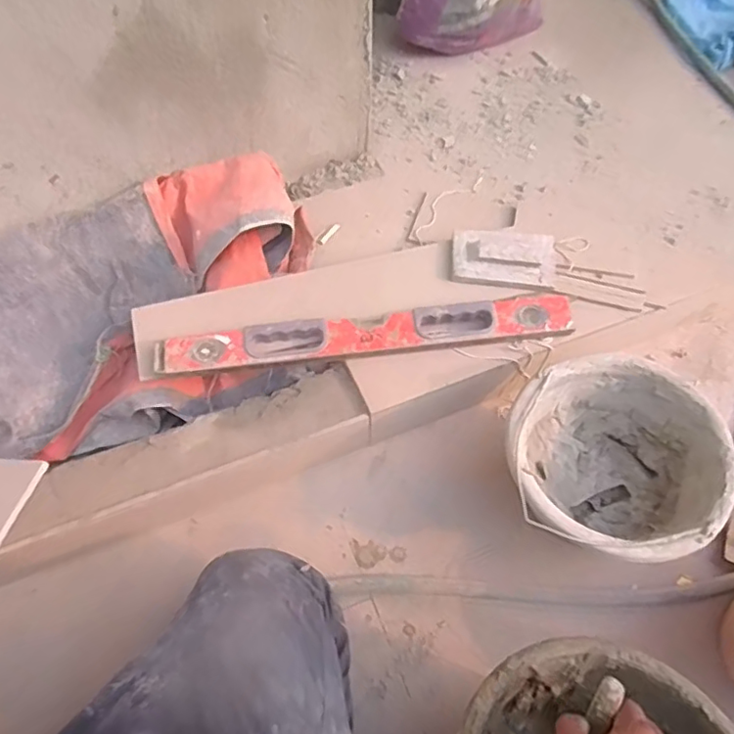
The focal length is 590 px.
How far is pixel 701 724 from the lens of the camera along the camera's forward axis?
51.4 cm

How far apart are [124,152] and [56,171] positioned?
0.326ft

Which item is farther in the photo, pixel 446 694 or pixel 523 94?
pixel 523 94

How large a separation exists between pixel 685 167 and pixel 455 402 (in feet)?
1.94

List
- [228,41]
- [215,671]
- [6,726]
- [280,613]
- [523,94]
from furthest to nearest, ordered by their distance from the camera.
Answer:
[523,94]
[228,41]
[6,726]
[280,613]
[215,671]

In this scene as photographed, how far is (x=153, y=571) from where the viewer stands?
78.1 centimetres

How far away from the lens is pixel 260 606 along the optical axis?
1.847 feet

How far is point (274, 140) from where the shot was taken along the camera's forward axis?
930 mm

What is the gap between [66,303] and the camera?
2.940ft

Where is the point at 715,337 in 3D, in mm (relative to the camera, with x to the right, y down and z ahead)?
(548, -47, 920)

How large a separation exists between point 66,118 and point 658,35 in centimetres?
112.2

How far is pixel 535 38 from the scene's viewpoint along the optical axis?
3.965 feet

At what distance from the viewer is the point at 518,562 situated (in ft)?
2.45

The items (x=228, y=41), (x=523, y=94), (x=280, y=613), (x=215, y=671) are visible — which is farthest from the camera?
(x=523, y=94)

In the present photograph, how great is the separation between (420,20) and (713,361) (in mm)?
799

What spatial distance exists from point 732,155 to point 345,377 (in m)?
0.78

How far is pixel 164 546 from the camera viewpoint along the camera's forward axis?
787mm

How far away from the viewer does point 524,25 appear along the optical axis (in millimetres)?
1182

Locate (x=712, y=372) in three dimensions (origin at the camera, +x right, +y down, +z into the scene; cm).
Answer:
(52.7, 0.8, 89.3)

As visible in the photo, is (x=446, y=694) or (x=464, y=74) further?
(x=464, y=74)

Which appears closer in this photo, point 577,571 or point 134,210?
point 577,571

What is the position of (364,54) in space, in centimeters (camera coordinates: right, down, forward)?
(-0.4, -46.9, 87.9)

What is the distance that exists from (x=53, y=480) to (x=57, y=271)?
12.84 inches
